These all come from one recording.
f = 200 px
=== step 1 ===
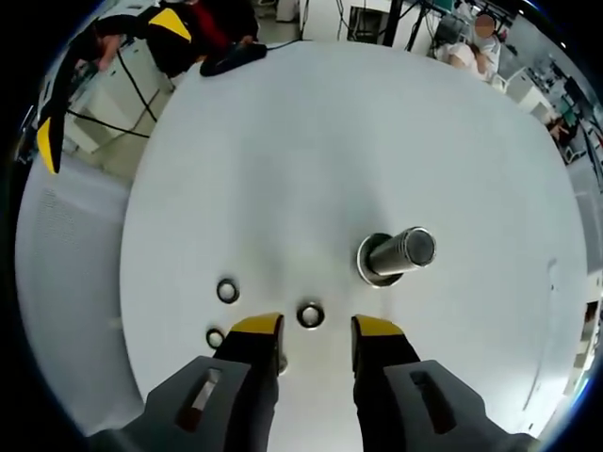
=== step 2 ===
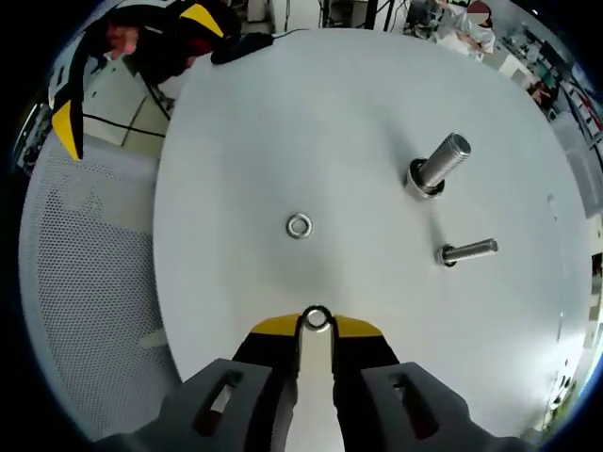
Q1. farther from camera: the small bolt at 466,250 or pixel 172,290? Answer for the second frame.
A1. pixel 172,290

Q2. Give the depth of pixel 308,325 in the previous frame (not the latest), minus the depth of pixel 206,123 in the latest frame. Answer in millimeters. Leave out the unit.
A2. -54

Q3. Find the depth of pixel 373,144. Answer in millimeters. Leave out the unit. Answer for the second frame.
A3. 168

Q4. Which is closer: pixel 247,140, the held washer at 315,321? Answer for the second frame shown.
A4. held washer at 315,321

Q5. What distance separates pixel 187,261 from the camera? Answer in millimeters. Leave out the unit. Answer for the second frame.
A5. 149

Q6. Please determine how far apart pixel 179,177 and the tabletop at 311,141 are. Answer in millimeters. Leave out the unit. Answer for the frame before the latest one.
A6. 136

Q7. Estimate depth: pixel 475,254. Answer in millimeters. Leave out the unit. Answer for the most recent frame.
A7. 96

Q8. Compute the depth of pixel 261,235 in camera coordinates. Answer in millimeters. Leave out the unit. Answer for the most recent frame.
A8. 151

